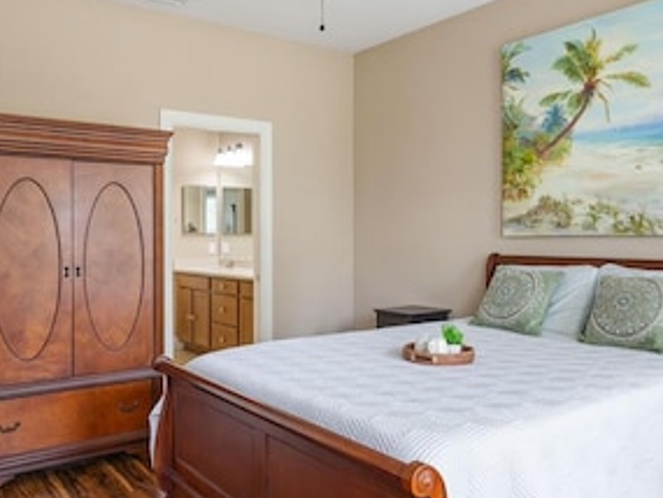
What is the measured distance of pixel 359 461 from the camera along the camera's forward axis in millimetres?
1700

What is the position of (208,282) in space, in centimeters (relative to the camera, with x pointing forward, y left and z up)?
(614, 118, -31)

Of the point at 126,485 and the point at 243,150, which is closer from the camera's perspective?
the point at 126,485

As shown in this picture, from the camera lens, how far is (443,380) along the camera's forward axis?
7.57 feet

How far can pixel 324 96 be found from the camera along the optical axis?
517 centimetres

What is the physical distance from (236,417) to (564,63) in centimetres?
270

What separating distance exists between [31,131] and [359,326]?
2.97 m

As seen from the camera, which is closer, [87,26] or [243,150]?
[87,26]

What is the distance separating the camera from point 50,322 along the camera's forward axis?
333 centimetres

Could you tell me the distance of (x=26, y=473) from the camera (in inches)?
131

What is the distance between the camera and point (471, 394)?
209cm

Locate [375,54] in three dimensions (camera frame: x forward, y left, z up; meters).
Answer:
(5.08, -0.36, 1.57)

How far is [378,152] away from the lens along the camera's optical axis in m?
5.07

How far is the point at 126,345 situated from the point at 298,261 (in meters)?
1.76

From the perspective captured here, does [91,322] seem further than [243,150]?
No

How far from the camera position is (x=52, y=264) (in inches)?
131

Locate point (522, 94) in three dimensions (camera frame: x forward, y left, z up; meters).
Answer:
(3.85, -1.17, 0.95)

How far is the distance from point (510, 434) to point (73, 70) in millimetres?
3455

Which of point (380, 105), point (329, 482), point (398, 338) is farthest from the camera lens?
point (380, 105)

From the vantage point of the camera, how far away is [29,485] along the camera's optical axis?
3.26 metres

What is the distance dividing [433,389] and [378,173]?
3.10 meters

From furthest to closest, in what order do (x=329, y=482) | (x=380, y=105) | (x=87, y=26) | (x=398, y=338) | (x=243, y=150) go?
(x=243, y=150)
(x=380, y=105)
(x=87, y=26)
(x=398, y=338)
(x=329, y=482)

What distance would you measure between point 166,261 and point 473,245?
6.57 feet
